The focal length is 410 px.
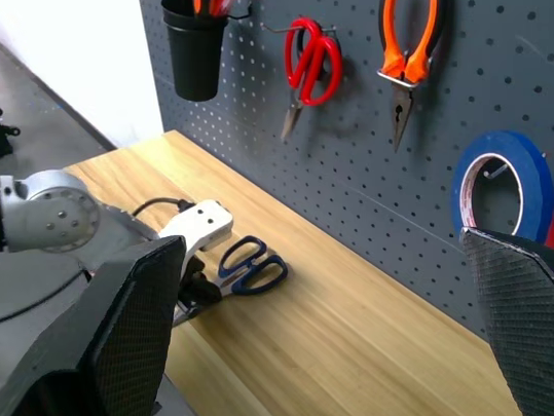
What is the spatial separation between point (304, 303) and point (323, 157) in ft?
0.645

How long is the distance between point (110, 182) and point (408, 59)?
1.721 ft

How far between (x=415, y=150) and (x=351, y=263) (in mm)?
183

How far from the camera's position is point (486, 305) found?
9.2 cm

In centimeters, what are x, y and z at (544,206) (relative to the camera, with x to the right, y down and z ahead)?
(19.4, -0.1, 28.5)

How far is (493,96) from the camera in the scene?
34.2cm

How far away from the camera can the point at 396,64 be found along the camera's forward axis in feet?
1.198

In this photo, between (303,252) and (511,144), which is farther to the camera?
(303,252)

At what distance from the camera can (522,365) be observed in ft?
0.253

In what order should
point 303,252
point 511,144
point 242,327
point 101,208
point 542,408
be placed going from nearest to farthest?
point 542,408 < point 511,144 < point 101,208 < point 242,327 < point 303,252

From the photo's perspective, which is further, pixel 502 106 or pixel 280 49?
pixel 280 49

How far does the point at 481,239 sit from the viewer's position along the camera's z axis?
9.3 centimetres

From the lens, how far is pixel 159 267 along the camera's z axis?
3.36 inches

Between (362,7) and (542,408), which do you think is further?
(362,7)

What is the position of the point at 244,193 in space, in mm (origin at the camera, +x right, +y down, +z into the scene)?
(-53, -24, 662)

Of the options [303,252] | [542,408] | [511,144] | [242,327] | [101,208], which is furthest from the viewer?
[303,252]

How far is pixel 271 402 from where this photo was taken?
1.294ft

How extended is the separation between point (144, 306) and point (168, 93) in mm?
823

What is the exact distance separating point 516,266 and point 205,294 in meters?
0.424

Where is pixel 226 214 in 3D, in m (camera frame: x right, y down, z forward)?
(-0.055, 0.007, 0.446)

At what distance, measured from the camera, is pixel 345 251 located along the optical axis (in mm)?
564

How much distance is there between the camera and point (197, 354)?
43.8cm
